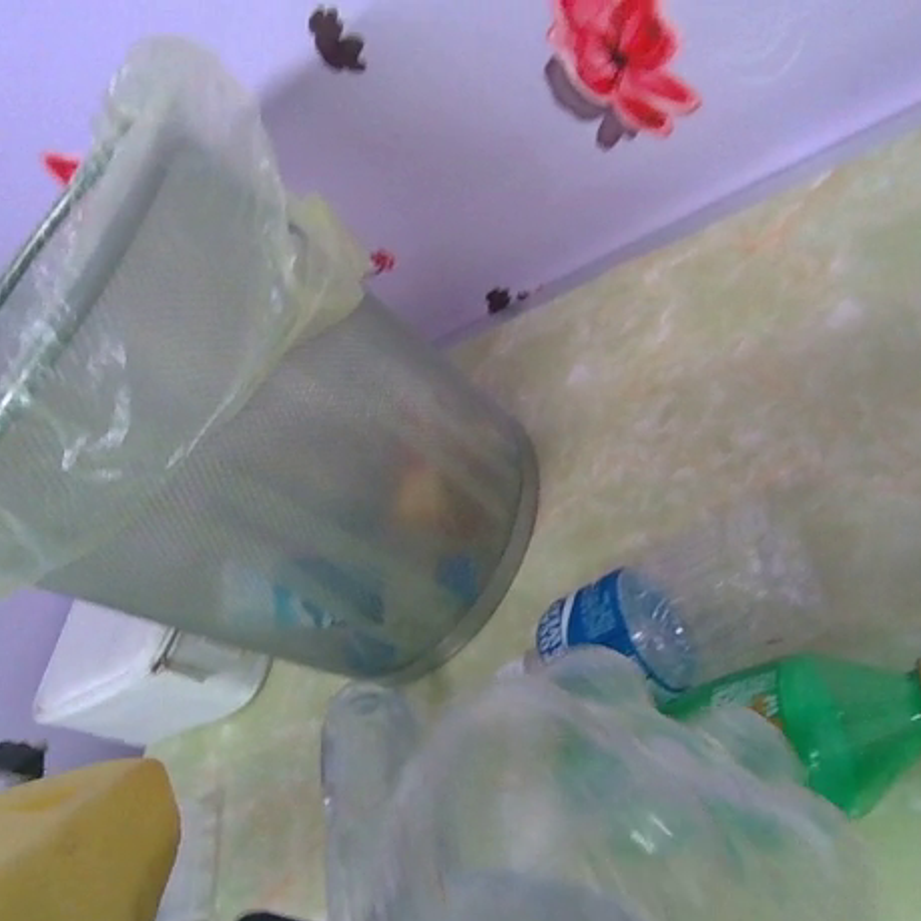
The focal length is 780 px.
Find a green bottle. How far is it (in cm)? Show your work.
Position in the image: (855, 721)
Opposite edges: (832, 658), (834, 803)
Apparent size = sqrt((834 - 832)**2 + (803 - 658)**2) = 145 px
Actual size ~ 5.0 cm
Depth = focal length * actual size / apparent size = 780 * 5.0 / 145 = 26.9 cm
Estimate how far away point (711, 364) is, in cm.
46.0
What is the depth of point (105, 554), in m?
0.353
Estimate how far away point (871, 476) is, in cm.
36.2
